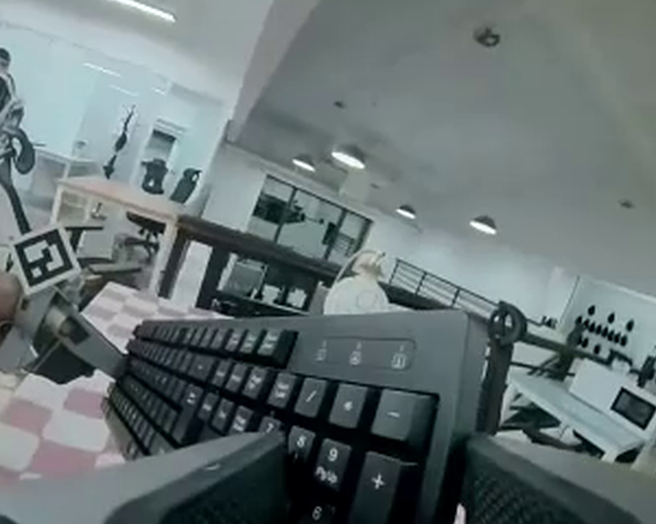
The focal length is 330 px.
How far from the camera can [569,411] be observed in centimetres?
140.3

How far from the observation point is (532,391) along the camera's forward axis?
1.54 meters

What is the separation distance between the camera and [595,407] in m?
1.54

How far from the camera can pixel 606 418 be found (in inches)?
56.13

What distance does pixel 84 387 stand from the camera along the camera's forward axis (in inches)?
19.73

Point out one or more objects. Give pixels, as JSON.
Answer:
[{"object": "keyboard", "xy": [320, 374]}]
